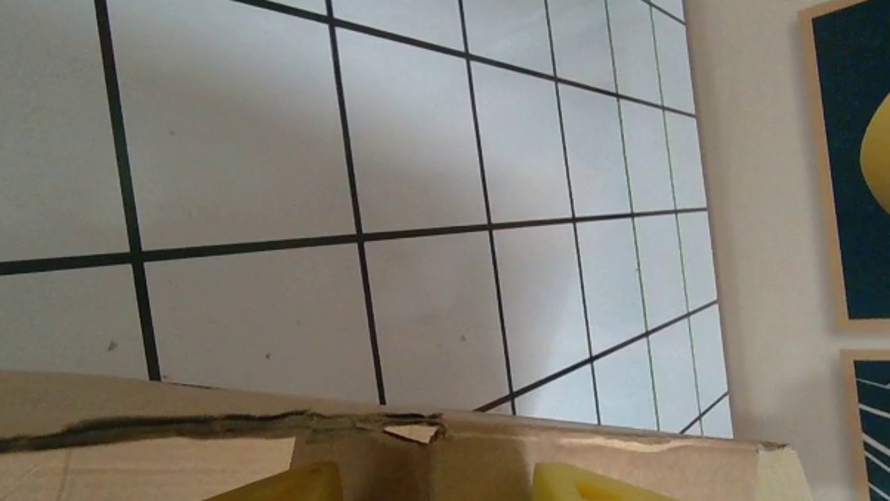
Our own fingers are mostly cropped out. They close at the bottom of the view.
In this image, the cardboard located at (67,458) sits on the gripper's left.
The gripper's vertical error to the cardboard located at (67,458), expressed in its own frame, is 5.4 centimetres down.
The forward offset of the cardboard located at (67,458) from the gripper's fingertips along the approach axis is 6.2 centimetres.
